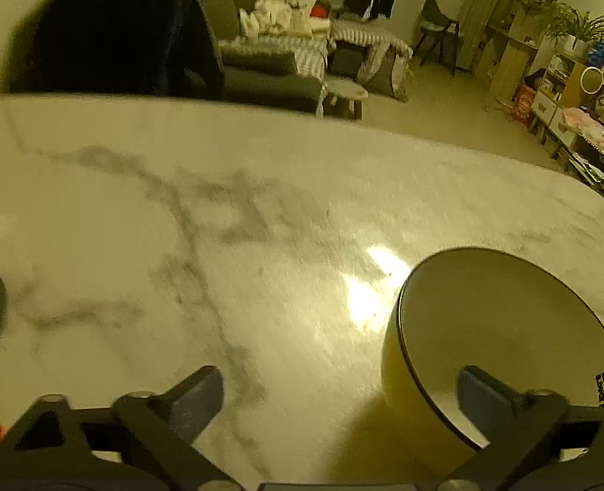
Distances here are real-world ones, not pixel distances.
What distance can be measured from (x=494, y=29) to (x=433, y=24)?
0.73m

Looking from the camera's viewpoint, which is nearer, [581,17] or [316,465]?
[316,465]

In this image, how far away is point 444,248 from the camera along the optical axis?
0.978ft

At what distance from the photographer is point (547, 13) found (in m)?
2.67

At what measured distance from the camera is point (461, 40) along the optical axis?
3995 millimetres

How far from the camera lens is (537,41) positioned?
3.21 metres

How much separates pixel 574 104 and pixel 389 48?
59.38 inches

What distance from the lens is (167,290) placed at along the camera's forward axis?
22.1 cm

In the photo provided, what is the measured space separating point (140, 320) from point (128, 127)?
22.8cm

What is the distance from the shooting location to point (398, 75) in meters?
2.78

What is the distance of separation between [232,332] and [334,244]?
0.10 m

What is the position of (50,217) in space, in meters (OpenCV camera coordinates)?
(-0.177, -0.022, 0.247)

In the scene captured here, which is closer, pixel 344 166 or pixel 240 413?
pixel 240 413

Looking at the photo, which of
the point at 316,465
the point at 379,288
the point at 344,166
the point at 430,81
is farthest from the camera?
the point at 430,81

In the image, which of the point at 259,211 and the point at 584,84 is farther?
the point at 584,84

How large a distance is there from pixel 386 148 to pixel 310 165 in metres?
0.10

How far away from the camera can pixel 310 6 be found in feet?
8.79

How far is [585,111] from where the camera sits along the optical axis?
246.9 centimetres

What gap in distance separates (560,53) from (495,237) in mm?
3355

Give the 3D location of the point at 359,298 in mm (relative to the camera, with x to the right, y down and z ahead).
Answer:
(34, 32, 241)

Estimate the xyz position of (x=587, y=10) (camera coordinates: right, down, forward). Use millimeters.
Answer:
(2389, -2111, 2452)

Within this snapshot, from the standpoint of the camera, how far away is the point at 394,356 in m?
0.14

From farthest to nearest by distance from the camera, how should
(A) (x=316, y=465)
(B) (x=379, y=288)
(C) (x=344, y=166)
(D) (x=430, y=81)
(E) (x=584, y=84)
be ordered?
(D) (x=430, y=81)
(E) (x=584, y=84)
(C) (x=344, y=166)
(B) (x=379, y=288)
(A) (x=316, y=465)
